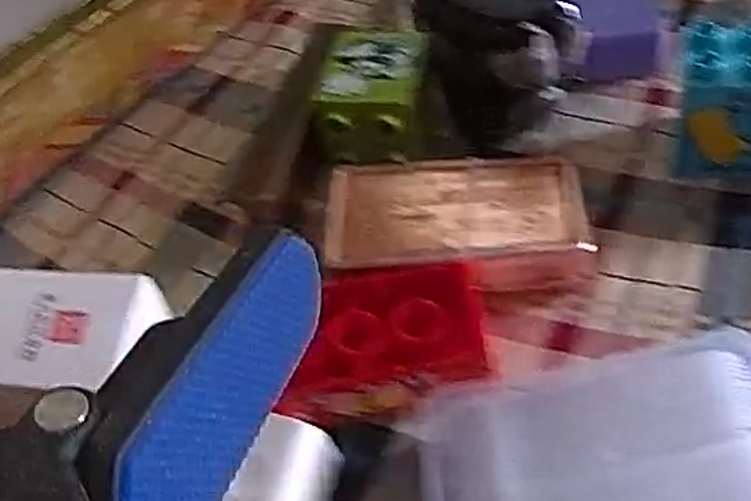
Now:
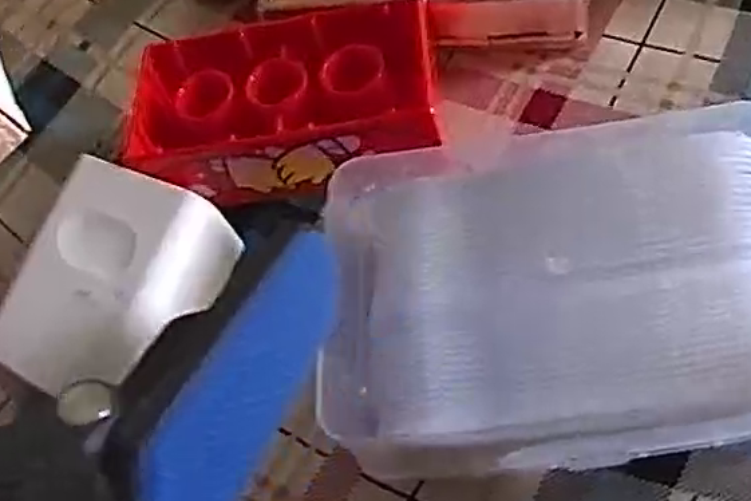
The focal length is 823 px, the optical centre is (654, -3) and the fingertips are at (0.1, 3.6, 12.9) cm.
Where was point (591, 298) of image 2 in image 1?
[627, 476]
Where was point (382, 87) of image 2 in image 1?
[444, 333]
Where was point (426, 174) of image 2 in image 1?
[489, 397]
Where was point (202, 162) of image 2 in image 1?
[303, 397]
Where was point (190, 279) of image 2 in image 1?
[310, 487]
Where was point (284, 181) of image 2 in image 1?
[370, 407]
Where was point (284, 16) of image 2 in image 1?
[351, 275]
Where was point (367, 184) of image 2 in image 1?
[445, 407]
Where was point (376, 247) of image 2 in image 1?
[459, 453]
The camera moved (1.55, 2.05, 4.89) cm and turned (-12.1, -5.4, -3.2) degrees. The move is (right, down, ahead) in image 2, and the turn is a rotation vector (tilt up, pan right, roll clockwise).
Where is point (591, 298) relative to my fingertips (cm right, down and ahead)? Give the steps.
Match in image 1: (627, 476)
Lens distortion: large, but it has little effect on this depth
Without the rotation = (627, 476) rotated by (12.1, 5.4, 3.2) degrees = (684, 266)
Parallax in x = 684 − 591 = 93 px
Pixels from centre = 684 − 654 = 30 px
Depth = (focal length × move right − pixels from centre × move ahead) ÷ parallax = (823 × 1.55 − 30 × 4.89) ÷ 93 = (1275.65 − 146.7) ÷ 93 = 1128.95 ÷ 93 = 12.1 cm
Right of the camera ≈ -1.0 cm
Down from the camera ≈ 4.7 cm
Offset = (right, down, depth) − fingertips = (-1.0, 4.7, 12.1) − (0.1, 3.6, 12.9) = (-1.1, 1.1, -0.8) cm
Would the fingertips close on that exact spot? yes
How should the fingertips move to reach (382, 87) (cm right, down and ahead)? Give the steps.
Match in image 1: (444, 333)
Lens distortion: large, but it has little effect on this depth
Without the rotation = (444, 333) rotated by (12.1, 5.4, 3.2) degrees = (522, 130)
Parallax in x = 522 − 382 = 140 px
Pixels from centre = 522 − 654 = -132 px
Depth = (focal length × move right − pixels from centre × move ahead) ÷ parallax = (823 × 1.55 − (-132) × 4.89) ÷ 140 = (1275.65 − (-645.48)) ÷ 140 = 1921.13 ÷ 140 = 13.7 cm
Right of the camera ≈ -4.7 cm
Down from the camera ≈ 1.6 cm
Offset = (right, down, depth) − fingertips = (-4.7, 1.6, 13.7) − (0.1, 3.6, 12.9) = (-4.8, -2.0, 0.8) cm
Would the fingertips close on that exact spot? no
